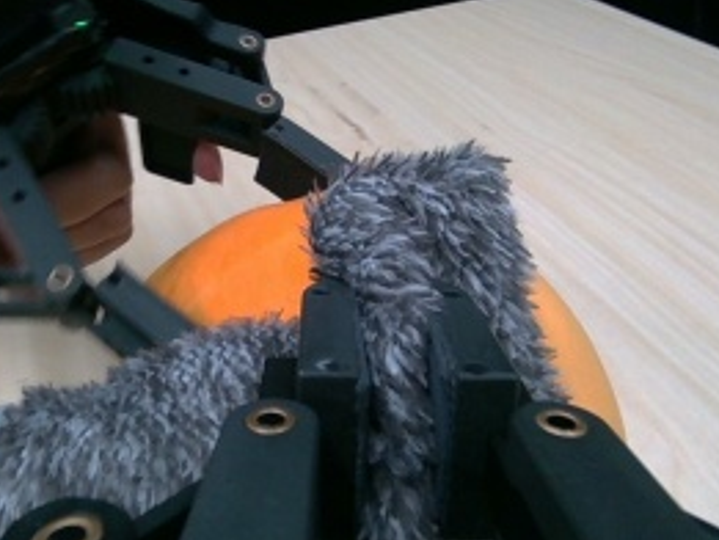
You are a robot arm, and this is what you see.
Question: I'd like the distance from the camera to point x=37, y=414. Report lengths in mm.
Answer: Roughly 89 millimeters

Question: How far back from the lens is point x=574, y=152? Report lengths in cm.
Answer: Roughly 39.4 centimeters

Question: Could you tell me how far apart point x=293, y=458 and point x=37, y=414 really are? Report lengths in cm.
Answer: Roughly 5.0 centimeters

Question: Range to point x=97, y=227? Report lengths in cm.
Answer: Roughly 20.0 centimeters

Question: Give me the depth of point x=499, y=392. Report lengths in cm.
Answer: Roughly 7.4 centimeters

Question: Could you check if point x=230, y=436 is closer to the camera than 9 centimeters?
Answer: Yep

